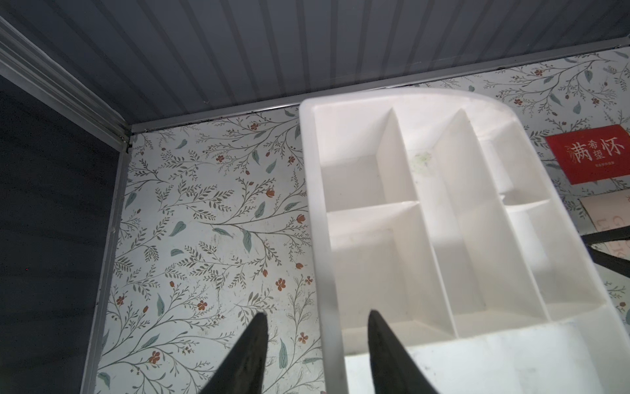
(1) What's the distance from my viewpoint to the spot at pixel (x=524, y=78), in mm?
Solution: 459 millimeters
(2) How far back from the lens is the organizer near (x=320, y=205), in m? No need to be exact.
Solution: 0.12 meters
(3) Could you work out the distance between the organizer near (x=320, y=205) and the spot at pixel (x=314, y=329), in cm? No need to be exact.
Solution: 28 centimeters
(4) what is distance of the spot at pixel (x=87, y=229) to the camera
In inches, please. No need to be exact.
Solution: 16 inches
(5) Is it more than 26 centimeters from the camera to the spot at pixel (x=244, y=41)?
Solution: Yep
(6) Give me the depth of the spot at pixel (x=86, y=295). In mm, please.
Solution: 394 millimeters
